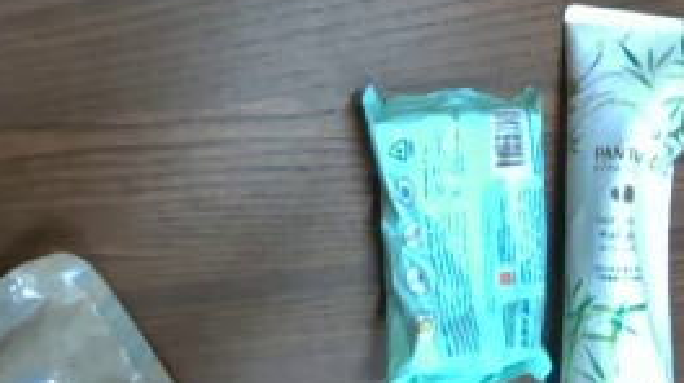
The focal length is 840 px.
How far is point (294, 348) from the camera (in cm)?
36.1
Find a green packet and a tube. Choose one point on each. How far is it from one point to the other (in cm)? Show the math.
Green packet: pixel (459, 135), depth ≈ 34.7 cm
Tube: pixel (651, 60), depth ≈ 35.9 cm
Offset in the image plane ≈ 8.9 cm
Depth offset = 35.9 - 34.7 = 1.2 cm
Distance = √(offset in the image plane² + depth offset²) = √(8.9² + 1.2²) = 9.0 cm
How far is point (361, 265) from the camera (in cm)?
36.6
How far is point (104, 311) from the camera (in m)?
0.33
